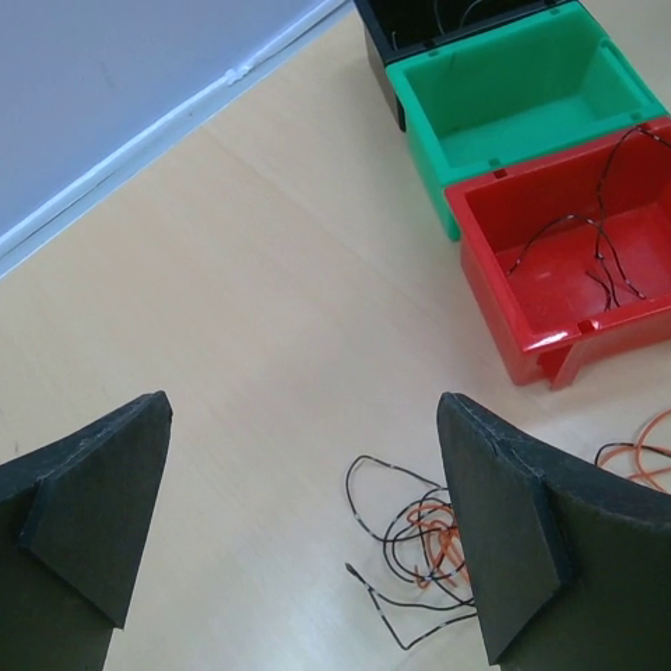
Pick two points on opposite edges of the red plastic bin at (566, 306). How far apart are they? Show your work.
Actual size ≈ 12.8 cm
Edge pixels: (580, 145), (643, 344)
Apparent size = √((643 − 580)² + (344 − 145)²) = 209 px
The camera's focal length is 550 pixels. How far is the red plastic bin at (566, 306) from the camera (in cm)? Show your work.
Depth = focal length × actual size / apparent size = 550 × 12.8 / 209 = 33.7 cm
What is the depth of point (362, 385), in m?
0.37
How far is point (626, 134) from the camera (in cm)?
32.7
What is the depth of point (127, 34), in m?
0.47
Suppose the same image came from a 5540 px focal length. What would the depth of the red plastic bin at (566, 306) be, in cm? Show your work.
Depth = focal length × actual size / apparent size = 5540 × 12.8 / 209 = 339.3 cm
